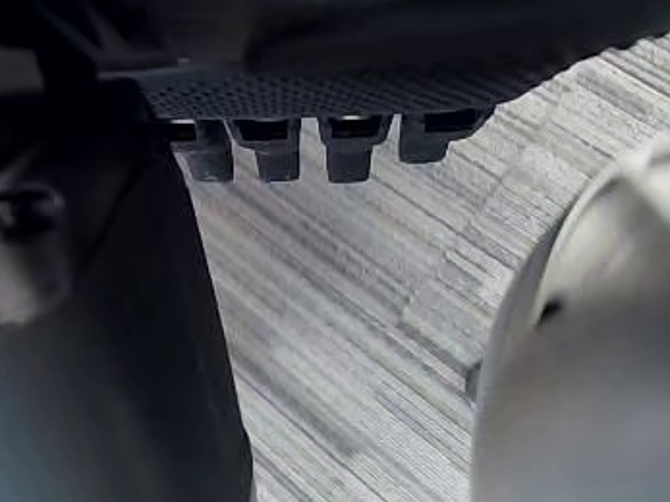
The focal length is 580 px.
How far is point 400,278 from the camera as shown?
58.6cm

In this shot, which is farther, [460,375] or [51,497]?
[460,375]

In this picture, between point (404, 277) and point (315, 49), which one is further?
point (404, 277)

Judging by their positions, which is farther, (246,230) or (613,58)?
(246,230)

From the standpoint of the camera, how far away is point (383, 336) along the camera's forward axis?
1.922ft

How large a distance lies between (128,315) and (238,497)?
32 mm

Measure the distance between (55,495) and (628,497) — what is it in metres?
0.102

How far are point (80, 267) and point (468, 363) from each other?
1.792 ft

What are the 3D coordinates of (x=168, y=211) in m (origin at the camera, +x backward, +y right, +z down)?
(-0.060, -0.017, -0.004)

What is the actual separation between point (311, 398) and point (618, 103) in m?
0.401

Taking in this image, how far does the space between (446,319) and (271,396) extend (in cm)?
19.9

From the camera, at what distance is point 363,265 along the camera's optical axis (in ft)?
1.957

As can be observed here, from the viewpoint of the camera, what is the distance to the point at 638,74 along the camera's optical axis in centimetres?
55.0

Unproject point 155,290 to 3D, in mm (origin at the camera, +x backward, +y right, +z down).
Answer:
(-56, -18, 4)

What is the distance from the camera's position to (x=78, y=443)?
2.00 inches

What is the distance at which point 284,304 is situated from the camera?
614mm

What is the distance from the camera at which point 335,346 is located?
59.8 cm

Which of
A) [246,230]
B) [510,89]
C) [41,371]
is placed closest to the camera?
[41,371]

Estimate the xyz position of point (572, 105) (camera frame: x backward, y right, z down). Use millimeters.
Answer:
(-561, 217, -134)

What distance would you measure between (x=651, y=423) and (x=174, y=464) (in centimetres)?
9.4

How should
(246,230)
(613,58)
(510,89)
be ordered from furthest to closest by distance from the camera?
(246,230)
(613,58)
(510,89)

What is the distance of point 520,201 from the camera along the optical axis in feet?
1.852

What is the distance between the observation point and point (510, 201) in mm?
566
